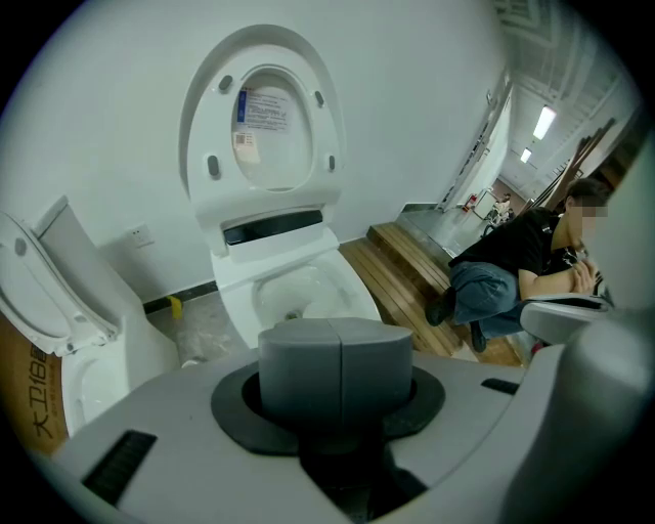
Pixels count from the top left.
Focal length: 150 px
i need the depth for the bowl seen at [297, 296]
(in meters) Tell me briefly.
Seen from the camera, the bowl seen at [297, 296] lies at a depth of 0.590 m.

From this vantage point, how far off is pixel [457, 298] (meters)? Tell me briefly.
The estimated depth of pixel [457, 298] from the camera is 0.649 m.

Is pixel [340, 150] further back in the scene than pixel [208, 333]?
no

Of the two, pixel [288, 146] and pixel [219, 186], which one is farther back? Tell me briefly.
Given pixel [288, 146] and pixel [219, 186], the farther one from the lens is pixel [288, 146].

